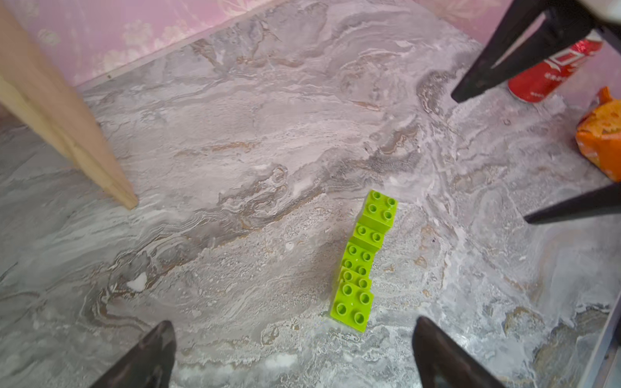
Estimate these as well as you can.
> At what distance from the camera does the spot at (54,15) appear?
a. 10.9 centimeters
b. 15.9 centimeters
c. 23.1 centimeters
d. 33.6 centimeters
d
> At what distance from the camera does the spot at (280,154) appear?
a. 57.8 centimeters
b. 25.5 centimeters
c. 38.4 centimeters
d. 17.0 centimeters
c
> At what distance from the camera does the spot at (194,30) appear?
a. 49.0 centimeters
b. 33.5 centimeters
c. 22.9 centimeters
a
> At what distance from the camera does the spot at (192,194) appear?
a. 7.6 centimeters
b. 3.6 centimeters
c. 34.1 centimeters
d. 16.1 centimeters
c
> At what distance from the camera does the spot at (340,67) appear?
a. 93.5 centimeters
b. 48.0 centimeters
b
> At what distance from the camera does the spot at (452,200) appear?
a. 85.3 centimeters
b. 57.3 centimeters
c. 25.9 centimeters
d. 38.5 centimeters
d
